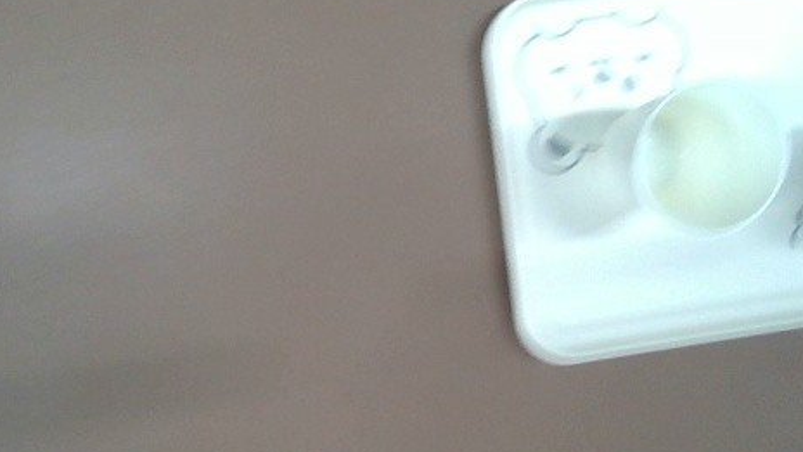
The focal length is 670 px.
**Moving the cup away from the photo's centre by pulling: which side is the puller on, left or right?**
right

**With col = 1 - int(2 * x / width), which index would the cup get, column 0 or column 1?**
column 0

